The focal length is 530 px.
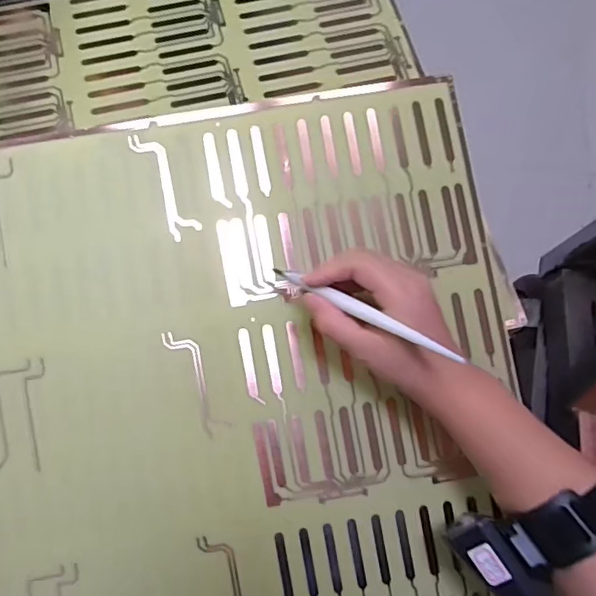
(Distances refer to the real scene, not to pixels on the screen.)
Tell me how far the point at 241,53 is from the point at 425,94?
0.180m

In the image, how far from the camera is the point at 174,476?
387 mm

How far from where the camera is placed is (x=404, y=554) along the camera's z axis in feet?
1.326

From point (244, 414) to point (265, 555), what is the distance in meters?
0.109

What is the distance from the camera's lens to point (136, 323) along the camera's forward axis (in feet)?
1.299

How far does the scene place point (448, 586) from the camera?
1.344ft

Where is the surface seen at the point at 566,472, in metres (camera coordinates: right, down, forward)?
(0.164, 0.112, 0.348)

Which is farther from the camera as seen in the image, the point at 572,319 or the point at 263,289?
the point at 572,319

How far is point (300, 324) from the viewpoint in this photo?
417 millimetres

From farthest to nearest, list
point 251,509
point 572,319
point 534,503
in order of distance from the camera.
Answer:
1. point 572,319
2. point 251,509
3. point 534,503

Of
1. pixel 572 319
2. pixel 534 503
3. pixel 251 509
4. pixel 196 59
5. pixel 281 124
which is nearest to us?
pixel 534 503

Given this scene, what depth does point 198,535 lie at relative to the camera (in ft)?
1.252

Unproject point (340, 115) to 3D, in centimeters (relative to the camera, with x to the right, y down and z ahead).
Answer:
(2.9, -14.3, 44.9)

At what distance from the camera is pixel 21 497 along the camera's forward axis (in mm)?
361

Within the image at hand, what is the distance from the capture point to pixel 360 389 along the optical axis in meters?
0.419

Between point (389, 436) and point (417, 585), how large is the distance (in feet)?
0.382

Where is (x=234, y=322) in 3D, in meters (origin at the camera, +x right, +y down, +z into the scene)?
(-0.052, 0.021, 0.407)

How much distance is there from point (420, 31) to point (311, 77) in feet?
3.870

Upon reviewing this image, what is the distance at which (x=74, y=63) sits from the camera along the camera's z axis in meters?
0.496

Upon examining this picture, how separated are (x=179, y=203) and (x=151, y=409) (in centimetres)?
16.2

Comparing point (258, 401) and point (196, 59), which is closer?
point (258, 401)

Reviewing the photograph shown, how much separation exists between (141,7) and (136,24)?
0.072ft

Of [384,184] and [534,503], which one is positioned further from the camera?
[384,184]
